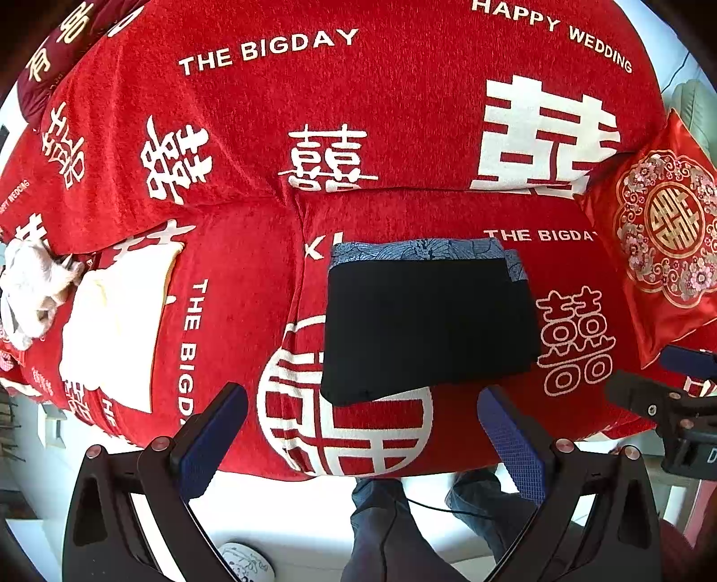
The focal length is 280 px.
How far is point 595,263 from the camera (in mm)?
401

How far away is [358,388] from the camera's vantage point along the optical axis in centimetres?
32.7

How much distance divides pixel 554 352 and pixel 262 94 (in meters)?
0.642

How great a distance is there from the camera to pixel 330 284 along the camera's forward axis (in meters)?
0.370

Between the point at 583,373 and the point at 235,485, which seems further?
the point at 235,485

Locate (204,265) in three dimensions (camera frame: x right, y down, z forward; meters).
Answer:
(-0.310, -0.072, 0.482)

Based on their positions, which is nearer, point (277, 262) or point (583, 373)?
point (583, 373)

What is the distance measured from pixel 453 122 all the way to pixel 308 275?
14.59 inches

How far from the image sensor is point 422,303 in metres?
0.342

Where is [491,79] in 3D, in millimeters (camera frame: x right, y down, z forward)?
(219, -373, 315)

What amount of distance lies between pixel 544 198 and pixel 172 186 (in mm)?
786

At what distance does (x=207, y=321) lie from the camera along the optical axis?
1.425 feet

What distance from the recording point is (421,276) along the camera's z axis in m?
0.352

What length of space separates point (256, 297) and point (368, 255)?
0.715 ft

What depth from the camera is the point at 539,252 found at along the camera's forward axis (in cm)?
42.2

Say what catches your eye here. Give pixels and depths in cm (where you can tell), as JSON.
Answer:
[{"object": "folded white cloth", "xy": [116, 323]}, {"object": "red sofa seat", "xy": [448, 429], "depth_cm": 35.2}, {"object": "red embroidered cushion", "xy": [668, 233]}]

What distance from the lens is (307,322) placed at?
1.440ft

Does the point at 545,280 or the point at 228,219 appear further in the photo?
the point at 228,219
